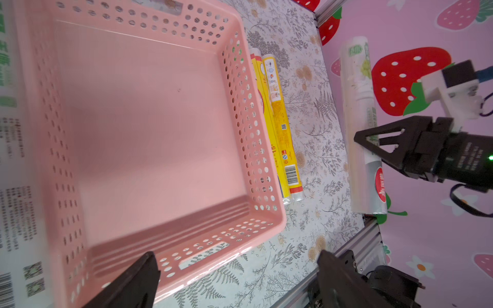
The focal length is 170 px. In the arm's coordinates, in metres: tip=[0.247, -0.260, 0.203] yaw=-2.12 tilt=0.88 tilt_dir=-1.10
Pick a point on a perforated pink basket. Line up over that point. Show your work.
Perforated pink basket: at (154, 163)
Where the gripper would land: (170, 225)
Gap right in the picture ~ -0.031 m
Gap up in the picture ~ 0.083 m
Picture right, in the arm's axes = (cos(yaw), sin(yaw)) = (cos(-2.12), sin(-2.12)) = (-0.522, -0.853)
Picture up, in the arm's axes = (-sin(yaw), cos(yaw)) = (0.853, -0.522)
Move = gap right * picture right + gap up * picture up = -0.031 * (-0.522, -0.853) + 0.083 * (0.853, -0.522) = (0.087, -0.017) m
New position = tip + move = (0.247, -0.260) + (0.087, -0.017) = (0.334, -0.277) m
Distance to move = sqrt(0.087**2 + (-0.017)**2) = 0.089 m
Already lined up (within 0.02 m)? 0.089 >= 0.02, so no
